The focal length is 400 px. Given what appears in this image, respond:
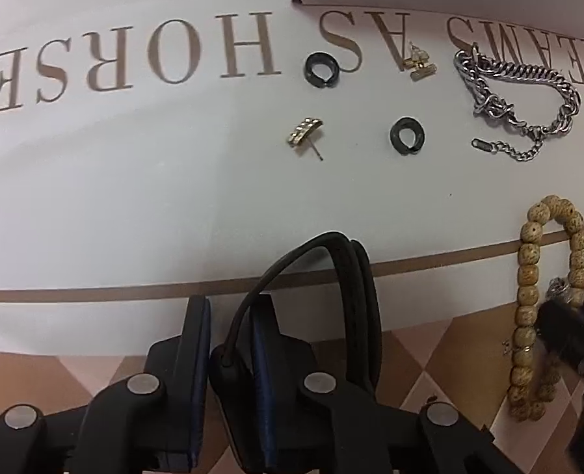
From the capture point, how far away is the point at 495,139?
0.152 m

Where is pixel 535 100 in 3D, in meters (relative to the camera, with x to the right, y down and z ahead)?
(0.119, -0.060, 0.156)

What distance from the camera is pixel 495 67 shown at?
0.494ft

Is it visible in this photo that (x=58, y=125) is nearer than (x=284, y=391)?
No

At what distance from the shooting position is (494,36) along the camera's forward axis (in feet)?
0.508

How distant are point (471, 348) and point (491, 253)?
0.038m

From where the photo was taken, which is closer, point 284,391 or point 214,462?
point 284,391

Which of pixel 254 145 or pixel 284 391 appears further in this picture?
pixel 254 145

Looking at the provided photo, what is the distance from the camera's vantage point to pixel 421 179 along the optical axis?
14.5 centimetres

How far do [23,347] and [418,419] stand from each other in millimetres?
133

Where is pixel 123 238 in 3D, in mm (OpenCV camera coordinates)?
(-57, 1, 128)

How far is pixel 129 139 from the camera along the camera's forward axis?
13.0cm

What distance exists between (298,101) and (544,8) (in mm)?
134

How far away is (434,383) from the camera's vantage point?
0.143 metres

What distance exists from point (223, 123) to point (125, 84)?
0.040m

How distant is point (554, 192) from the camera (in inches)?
6.14

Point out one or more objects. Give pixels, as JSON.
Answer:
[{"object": "black band", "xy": [348, 281]}]

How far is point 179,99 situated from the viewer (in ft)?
0.436
